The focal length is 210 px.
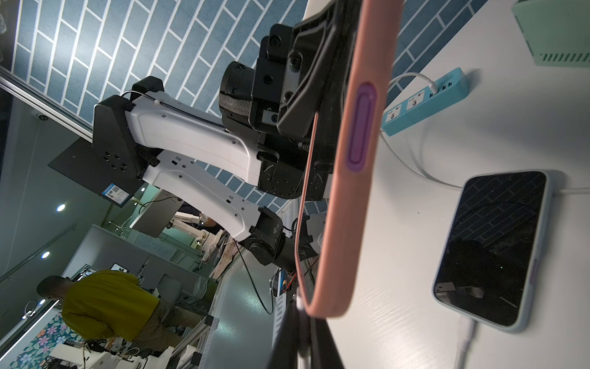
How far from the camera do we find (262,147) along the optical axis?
26.7cm

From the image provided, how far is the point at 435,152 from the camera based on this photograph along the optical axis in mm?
344

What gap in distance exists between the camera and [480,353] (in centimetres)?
17.7

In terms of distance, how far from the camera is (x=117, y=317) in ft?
5.653

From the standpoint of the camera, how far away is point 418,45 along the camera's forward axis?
0.526 meters

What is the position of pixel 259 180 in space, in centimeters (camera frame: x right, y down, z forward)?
(-5.0, -0.4, 29.7)

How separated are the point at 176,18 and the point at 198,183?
0.412 metres

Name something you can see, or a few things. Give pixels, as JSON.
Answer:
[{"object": "charging cable", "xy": [300, 301]}]

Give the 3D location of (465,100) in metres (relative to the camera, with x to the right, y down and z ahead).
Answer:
(0.289, -0.133, 0.357)

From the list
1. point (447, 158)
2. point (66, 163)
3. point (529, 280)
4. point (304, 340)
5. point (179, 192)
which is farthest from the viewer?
point (66, 163)

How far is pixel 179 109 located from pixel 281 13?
37.4 centimetres

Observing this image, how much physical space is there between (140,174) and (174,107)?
0.125 meters

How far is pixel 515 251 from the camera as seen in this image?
0.623ft

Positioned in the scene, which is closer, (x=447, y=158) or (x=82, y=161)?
(x=447, y=158)

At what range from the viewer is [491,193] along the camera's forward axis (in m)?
0.232

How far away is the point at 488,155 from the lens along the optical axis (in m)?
0.271

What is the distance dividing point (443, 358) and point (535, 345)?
0.225ft

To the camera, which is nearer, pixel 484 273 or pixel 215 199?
pixel 484 273
